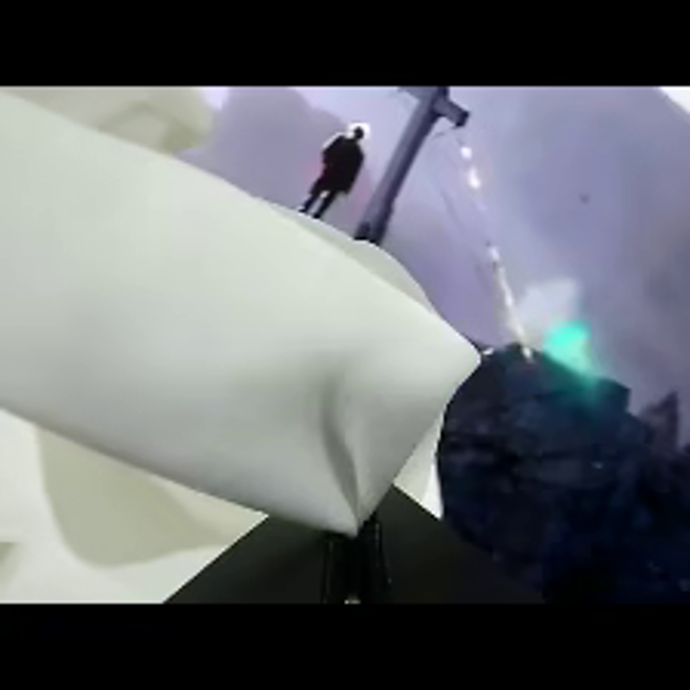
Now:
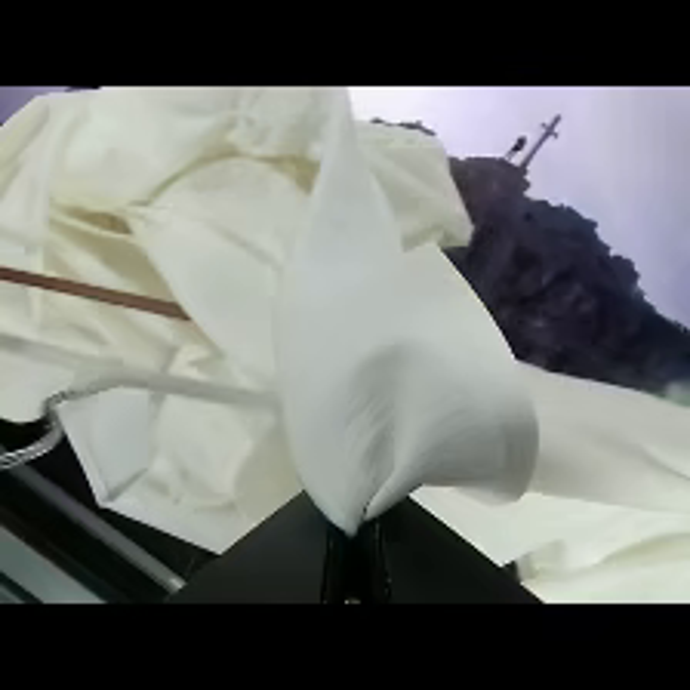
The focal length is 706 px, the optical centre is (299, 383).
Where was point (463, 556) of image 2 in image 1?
on the gripper
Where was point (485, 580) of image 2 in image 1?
on the gripper
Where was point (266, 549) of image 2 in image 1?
on the gripper
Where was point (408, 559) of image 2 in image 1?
on the gripper
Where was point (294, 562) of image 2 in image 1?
on the gripper
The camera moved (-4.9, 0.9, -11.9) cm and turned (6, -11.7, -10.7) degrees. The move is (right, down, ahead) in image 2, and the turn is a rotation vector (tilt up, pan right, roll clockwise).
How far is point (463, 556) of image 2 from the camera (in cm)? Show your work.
Match in image 1: it moves with the camera, so can't triangulate
Estimated depth ≈ 12.4 cm
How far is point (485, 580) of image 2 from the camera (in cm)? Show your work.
Match in image 1: it moves with the camera, so can't triangulate
Estimated depth ≈ 11.4 cm
